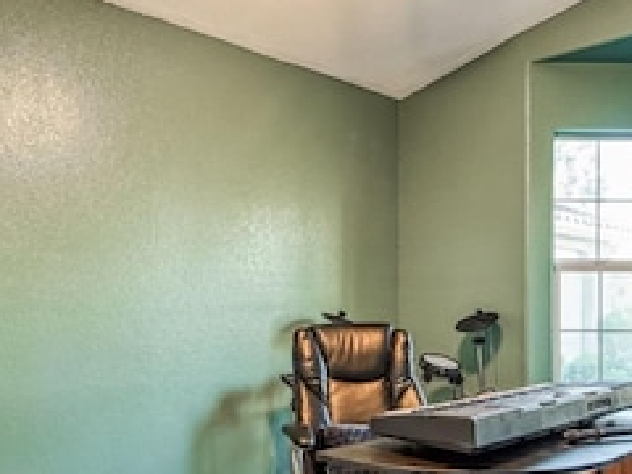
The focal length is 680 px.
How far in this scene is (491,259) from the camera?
392cm

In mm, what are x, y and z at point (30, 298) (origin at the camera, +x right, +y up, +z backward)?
(-1207, -272, -2909)

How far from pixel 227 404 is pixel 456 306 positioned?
1486 mm

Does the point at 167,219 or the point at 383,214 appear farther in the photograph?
the point at 383,214

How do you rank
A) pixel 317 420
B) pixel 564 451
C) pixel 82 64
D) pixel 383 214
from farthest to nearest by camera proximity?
pixel 383 214 > pixel 82 64 > pixel 317 420 > pixel 564 451

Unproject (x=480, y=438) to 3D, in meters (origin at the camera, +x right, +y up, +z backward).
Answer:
(0.36, -0.45, -1.46)

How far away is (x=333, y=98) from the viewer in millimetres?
4142

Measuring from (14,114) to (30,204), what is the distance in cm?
37

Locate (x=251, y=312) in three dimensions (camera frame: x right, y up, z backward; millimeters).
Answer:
(-346, -416, -3672)

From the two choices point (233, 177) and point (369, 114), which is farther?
point (369, 114)

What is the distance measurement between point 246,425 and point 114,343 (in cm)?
90

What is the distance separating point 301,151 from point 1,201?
168 cm

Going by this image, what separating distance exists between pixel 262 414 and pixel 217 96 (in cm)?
171

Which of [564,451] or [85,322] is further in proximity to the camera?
[85,322]

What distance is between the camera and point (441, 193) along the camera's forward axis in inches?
167

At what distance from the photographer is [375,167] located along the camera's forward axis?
4.38 m

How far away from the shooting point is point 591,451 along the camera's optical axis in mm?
1592

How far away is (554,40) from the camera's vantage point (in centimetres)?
370

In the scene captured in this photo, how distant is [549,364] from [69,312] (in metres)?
2.51

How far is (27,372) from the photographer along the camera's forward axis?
2.88 meters

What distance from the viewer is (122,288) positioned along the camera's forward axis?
318 centimetres

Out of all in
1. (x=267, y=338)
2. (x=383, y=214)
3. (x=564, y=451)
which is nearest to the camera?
(x=564, y=451)

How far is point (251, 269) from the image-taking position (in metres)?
3.68
